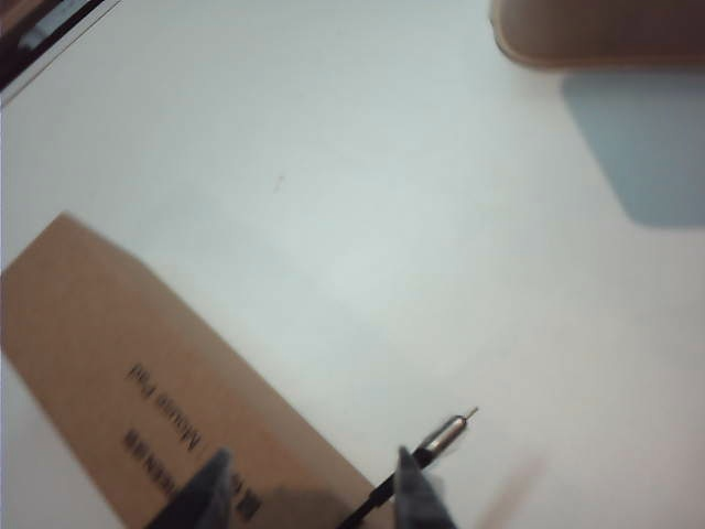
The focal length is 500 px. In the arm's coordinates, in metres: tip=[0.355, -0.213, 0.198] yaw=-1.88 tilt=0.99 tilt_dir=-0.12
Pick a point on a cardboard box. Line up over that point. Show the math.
Cardboard box: pixel (143, 387)
Where the gripper would land: (435, 497)
Gap right in the image ≈ -0.117 m
Gap up in the image ≈ 0.040 m
Image right, in the arm's axes = (cos(yaw), sin(yaw)) = (cos(-1.88), sin(-1.88)) = (-0.304, -0.953)
Image up, in the arm's axes = (-sin(yaw), cos(yaw)) = (0.953, -0.304)
Move = gap right × image right + gap up × image up = -0.117 × (-0.304, -0.953) + 0.040 × (0.953, -0.304) = (0.074, 0.099) m
Goal = tip + move = (0.355, -0.213) + (0.074, 0.099) = (0.429, -0.114) m
Distance to move = √(0.074² + 0.099²) = 0.124 m
Lined up already (within 0.02 m)? 0.124 ≥ 0.02, so no
